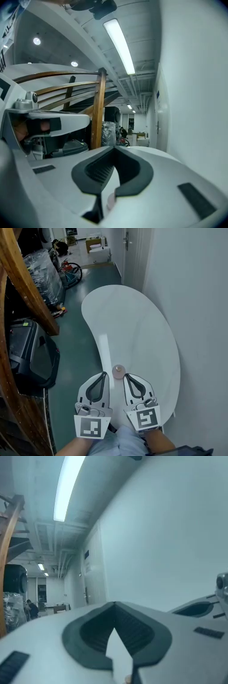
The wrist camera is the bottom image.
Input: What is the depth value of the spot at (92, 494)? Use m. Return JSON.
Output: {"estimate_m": 1.014}
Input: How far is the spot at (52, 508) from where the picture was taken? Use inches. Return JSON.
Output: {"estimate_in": 41.7}
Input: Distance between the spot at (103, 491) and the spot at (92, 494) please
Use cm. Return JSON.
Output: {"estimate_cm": 17.3}
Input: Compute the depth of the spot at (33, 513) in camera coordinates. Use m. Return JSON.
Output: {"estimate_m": 0.922}
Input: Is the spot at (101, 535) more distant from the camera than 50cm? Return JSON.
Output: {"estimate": true}
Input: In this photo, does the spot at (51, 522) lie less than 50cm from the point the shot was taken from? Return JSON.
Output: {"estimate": false}
